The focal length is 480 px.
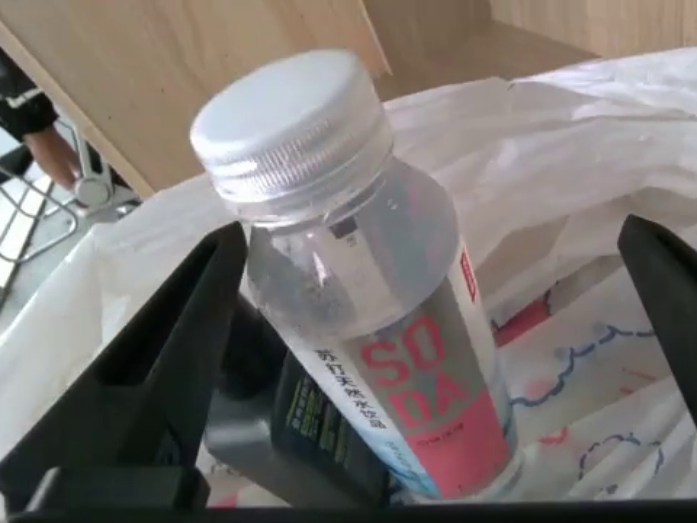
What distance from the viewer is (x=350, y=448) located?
200mm

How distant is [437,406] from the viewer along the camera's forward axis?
14.0 cm

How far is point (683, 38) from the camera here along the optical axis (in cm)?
31.3

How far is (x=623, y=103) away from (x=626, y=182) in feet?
0.175

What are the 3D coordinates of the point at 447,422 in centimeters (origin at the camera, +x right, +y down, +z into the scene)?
(3.1, 5.0, 14.5)

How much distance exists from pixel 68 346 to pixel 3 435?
4.6cm

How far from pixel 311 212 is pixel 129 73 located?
0.517m

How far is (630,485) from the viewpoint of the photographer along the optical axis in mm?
159

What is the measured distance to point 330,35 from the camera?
0.541 m

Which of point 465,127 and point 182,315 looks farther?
point 465,127

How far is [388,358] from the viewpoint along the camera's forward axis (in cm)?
12.5

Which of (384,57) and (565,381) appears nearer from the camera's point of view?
(565,381)

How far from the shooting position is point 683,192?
217mm

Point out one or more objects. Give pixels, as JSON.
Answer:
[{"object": "clear bottle", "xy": [363, 334]}]

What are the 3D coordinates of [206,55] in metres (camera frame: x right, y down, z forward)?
(-0.152, -0.225, 0.532)

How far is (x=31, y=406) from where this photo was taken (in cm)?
22.7

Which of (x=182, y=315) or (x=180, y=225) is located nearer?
(x=182, y=315)
